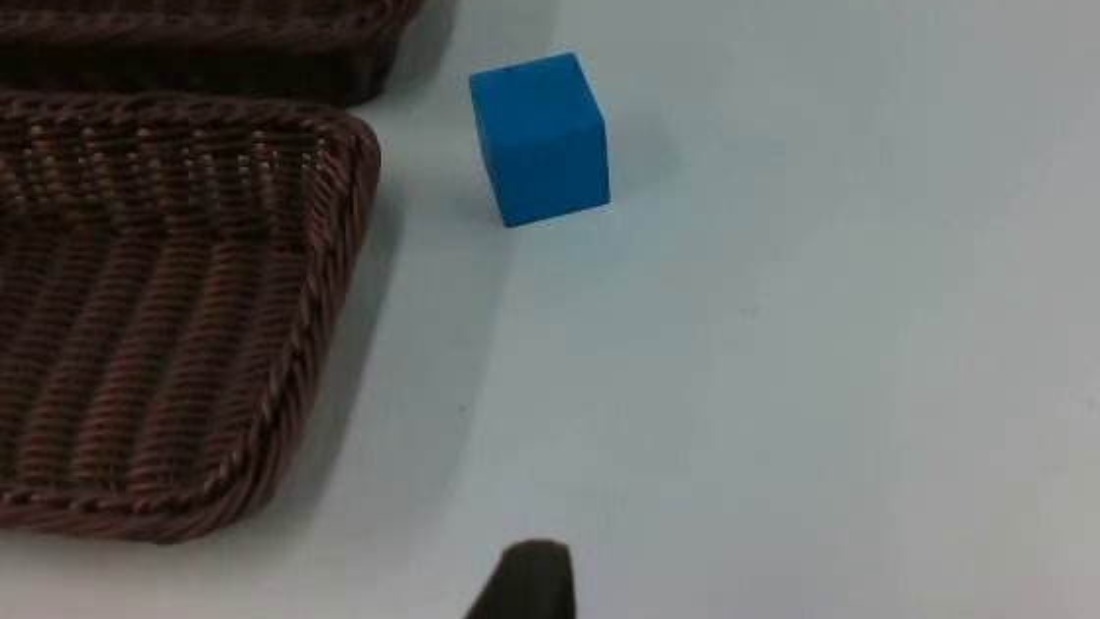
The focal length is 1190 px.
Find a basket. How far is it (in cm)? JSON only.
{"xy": [181, 232], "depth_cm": 51.1}
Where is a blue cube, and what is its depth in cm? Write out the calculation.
Position in the image: (539, 118)
Endpoints: (526, 64), (559, 214)
Span in pixels = √((559 - 526)² + (214 - 64)²) = 154 px
Physical span ≈ 6.6 cm
Depth = focal length · physical span / span in pixels = 1190 · 6.6 / 154 = 51.0 cm
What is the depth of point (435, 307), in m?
0.50
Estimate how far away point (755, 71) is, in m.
0.58
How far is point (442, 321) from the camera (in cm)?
49.3
